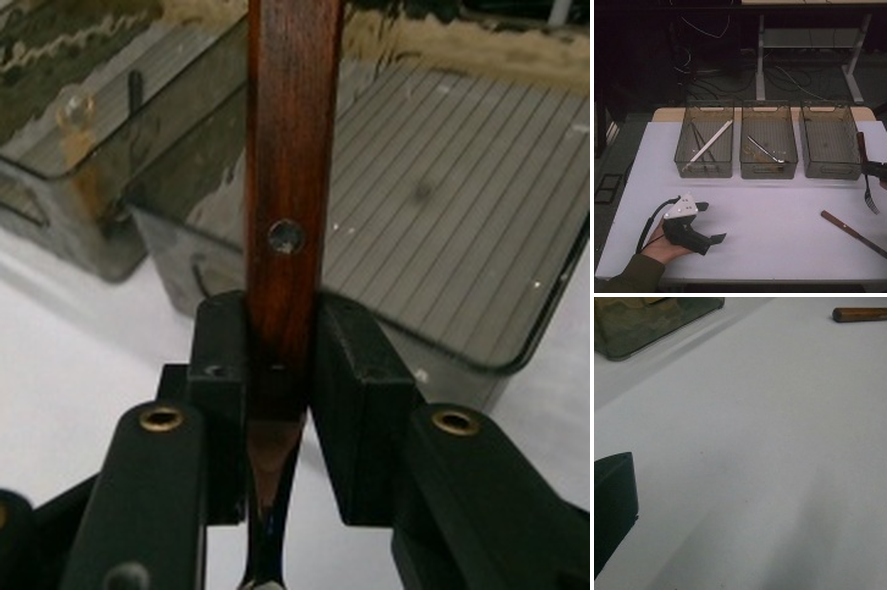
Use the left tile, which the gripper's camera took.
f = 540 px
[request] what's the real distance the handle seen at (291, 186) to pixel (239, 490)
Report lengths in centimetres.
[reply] Just about 4.7 cm.
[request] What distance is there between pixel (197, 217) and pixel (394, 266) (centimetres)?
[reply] Looks like 9.8 cm.
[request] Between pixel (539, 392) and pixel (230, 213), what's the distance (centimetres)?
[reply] Around 16.2 cm, point to point.
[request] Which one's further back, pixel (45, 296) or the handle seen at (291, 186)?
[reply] Pixel (45, 296) sits farther back.
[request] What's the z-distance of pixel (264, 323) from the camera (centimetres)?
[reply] The depth is 9.2 cm.
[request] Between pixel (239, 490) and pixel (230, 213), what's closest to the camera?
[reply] Pixel (239, 490) is closest.
